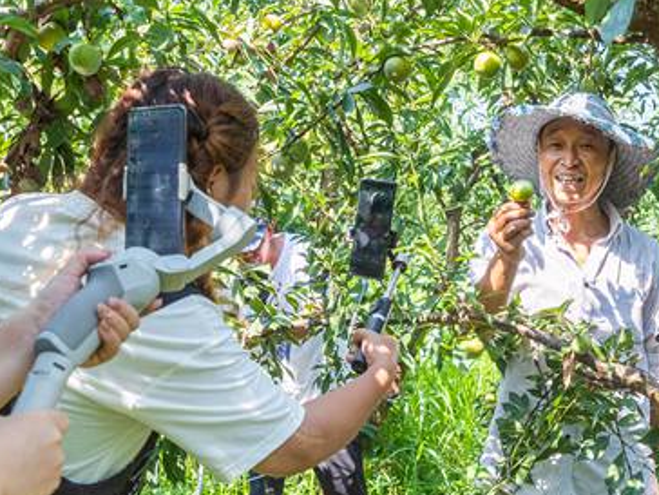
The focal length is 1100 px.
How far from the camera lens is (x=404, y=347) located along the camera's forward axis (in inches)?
97.9

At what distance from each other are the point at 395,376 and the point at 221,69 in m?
1.42

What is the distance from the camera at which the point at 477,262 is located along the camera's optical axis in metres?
2.78

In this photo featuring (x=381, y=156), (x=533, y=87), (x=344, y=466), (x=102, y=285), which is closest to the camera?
(x=102, y=285)

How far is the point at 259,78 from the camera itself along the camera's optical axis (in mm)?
2845

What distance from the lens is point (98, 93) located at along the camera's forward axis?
2232 mm

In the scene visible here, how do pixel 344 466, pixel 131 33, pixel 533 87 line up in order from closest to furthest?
pixel 131 33, pixel 533 87, pixel 344 466

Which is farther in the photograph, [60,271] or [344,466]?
[344,466]

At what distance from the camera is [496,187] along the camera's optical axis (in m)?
3.72

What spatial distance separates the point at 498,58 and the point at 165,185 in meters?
1.53

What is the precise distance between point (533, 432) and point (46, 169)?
1.21 meters

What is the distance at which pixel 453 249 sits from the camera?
3.38m

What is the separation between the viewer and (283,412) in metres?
1.69

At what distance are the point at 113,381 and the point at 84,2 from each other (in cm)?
89

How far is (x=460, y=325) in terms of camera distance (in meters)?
2.40

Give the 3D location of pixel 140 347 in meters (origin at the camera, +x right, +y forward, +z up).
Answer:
(-0.27, 1.60, -0.14)

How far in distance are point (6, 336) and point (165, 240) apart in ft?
0.78

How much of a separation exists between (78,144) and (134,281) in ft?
3.54

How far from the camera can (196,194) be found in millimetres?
1611

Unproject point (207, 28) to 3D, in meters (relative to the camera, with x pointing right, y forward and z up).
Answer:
(-0.28, 2.63, 0.51)

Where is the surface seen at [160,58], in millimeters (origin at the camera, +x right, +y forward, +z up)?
(-357, 2384, 399)

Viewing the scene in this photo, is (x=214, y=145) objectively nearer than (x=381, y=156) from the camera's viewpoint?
Yes

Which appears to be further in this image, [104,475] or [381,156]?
[381,156]
